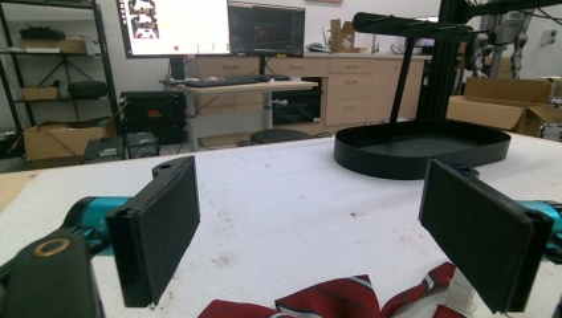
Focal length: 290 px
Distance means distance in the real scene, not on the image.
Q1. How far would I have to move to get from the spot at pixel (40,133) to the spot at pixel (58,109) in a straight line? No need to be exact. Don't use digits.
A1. Fifty-nine centimetres.

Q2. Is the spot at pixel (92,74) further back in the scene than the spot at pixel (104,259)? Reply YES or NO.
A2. YES.

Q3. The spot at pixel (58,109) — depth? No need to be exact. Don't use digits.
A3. Two hundred forty-seven centimetres.

